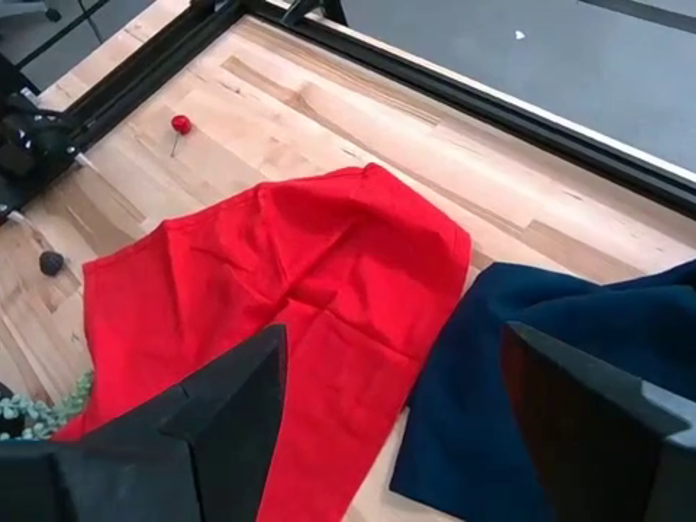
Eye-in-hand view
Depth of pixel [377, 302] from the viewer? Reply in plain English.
Roughly 42 cm.
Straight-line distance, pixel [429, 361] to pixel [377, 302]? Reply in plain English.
~7 cm
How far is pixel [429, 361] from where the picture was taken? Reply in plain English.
Roughly 38 cm.
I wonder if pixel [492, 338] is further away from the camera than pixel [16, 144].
nope
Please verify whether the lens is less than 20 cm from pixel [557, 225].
nope
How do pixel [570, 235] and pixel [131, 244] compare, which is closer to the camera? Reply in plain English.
Pixel [570, 235], by the look of it.
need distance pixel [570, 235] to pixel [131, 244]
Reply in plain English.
46 cm
